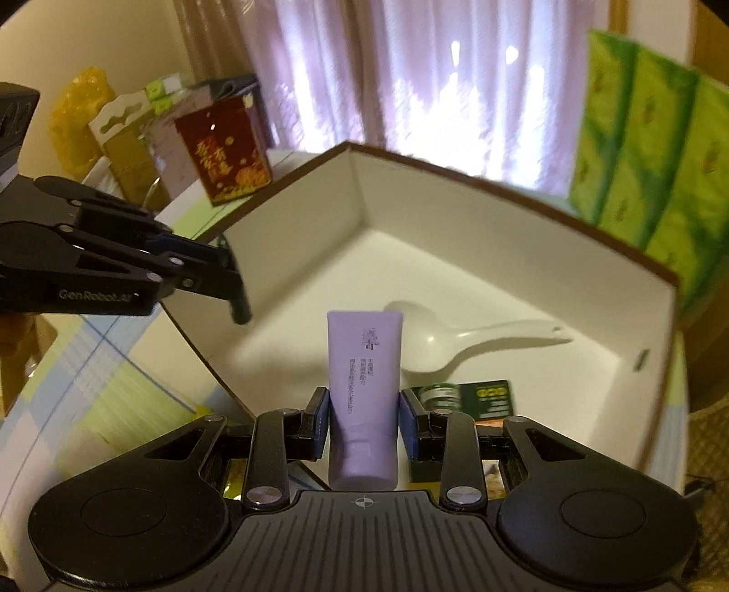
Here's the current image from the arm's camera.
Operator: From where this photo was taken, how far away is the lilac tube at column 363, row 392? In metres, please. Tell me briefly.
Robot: Roughly 0.128 m from the viewpoint.
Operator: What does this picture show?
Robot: A black gripper holds a lilac tube over an open white box with brown edges, while a second black gripper reaches in from the left.
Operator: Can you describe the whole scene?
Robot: An open white box with brown edges sits on a table with a pastel checked covering, and inside it are a white spoon-like utensil and a dark green packet. One black gripper holds a lilac tube above the box, and another reaches in from the left. Behind the box are a pale curtain, bright green packs on the right, and assorted boxes and bags on the left.
